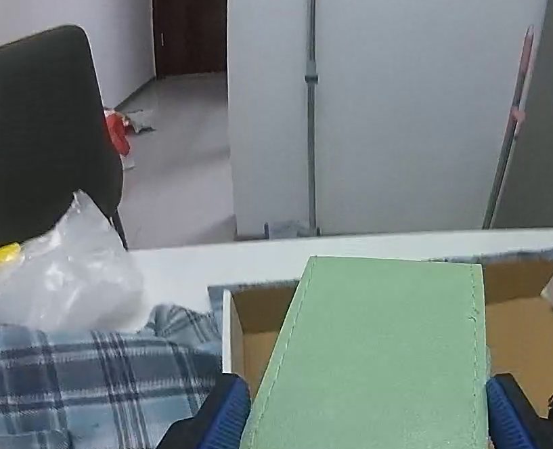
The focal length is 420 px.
> What's the distance from my viewpoint to the spot at pixel (183, 394)?
roughly 8.3in
> What's the distance from my viewpoint to the spot at pixel (347, 418)?
roughly 4.3in
> What's the distance from my viewpoint to the spot at pixel (177, 45)?
roughly 143.1in
> What's the distance from my viewpoint to the spot at pixel (186, 327)?
roughly 9.9in
